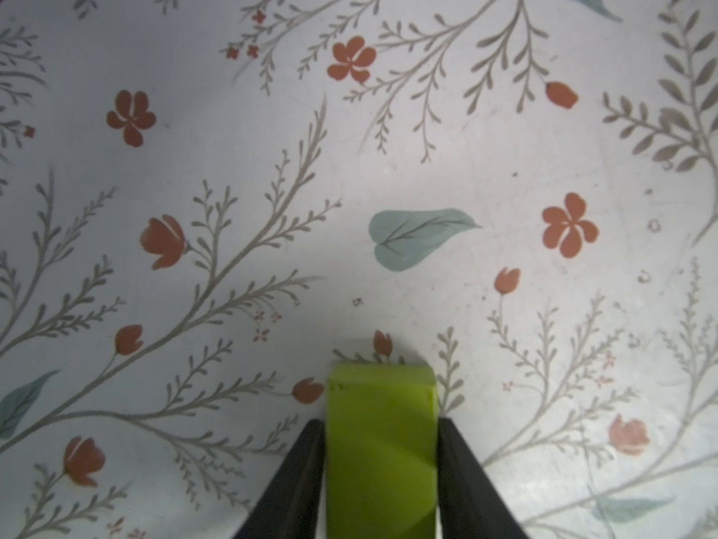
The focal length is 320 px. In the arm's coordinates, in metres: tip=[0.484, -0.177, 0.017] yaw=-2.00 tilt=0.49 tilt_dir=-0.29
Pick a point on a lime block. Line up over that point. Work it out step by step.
Lime block: at (381, 462)
Spot straight below the gripper: (375, 435)
Gap right in the image ≈ 0.003 m
Gap up in the image ≈ -0.001 m
Image right, in the arm's axes = (cos(yaw), sin(yaw)) = (cos(-2.00), sin(-2.00)) = (-0.416, -0.909)
Image up, in the arm's axes = (-sin(yaw), cos(yaw)) = (0.909, -0.416)
Move = gap right × image right + gap up × image up = 0.003 × (-0.416, -0.909) + (-0.001) × (0.909, -0.416) = (-0.002, -0.002) m
New position = tip + move = (0.484, -0.177) + (-0.002, -0.002) = (0.482, -0.179) m
Length of the move = √((-0.002)² + (-0.002)²) = 0.003 m
Lined up before the move (within 0.02 m)? 0.003 < 0.02, so yes
